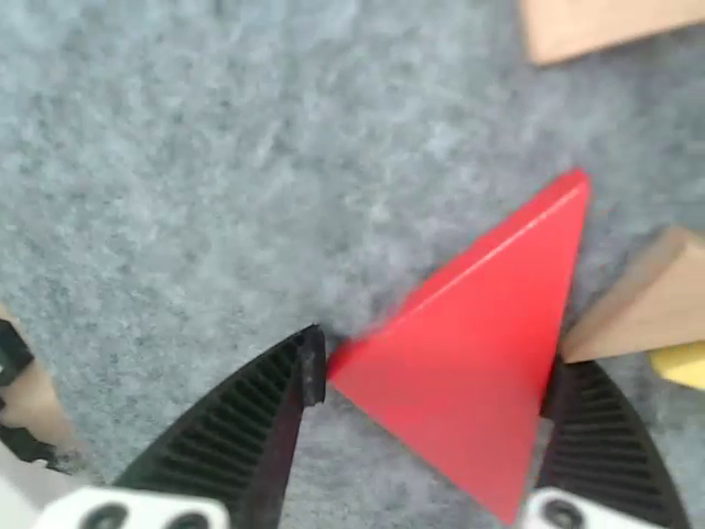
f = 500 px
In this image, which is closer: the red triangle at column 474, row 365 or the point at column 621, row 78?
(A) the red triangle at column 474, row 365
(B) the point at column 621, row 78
(B) the point at column 621, row 78
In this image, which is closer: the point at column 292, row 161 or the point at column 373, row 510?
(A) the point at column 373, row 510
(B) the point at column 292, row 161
(B) the point at column 292, row 161
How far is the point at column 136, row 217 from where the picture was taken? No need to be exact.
4 inches
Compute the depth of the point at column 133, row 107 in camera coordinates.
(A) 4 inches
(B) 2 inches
(A) 4 inches
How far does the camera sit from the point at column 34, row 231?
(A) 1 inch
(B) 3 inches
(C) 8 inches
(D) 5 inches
(D) 5 inches
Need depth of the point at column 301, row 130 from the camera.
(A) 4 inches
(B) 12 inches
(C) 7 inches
(A) 4 inches
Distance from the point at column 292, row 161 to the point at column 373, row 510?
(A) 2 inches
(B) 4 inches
(B) 4 inches
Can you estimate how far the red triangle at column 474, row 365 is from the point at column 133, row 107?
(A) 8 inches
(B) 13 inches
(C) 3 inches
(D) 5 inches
(C) 3 inches
